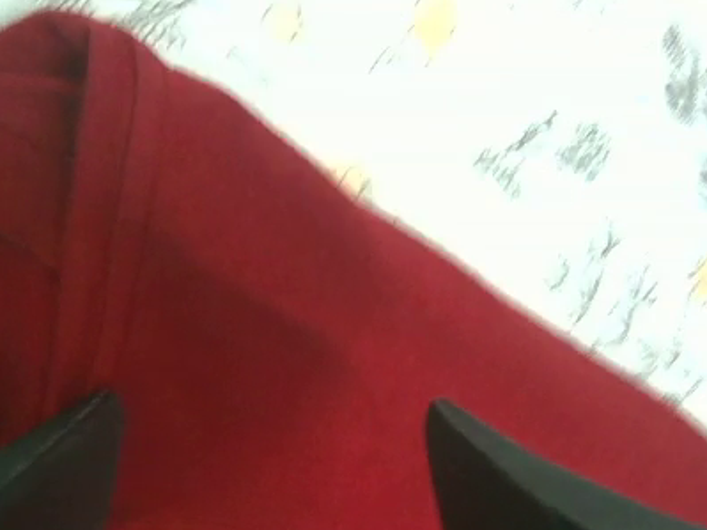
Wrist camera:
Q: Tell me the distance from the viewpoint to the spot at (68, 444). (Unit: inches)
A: 4.4
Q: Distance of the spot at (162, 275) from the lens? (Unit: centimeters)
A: 14.3
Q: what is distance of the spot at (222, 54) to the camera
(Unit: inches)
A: 6.0
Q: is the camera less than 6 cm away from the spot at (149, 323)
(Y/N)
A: N
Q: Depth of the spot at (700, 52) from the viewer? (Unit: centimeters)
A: 23.1
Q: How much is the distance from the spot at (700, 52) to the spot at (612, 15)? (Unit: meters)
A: 0.040
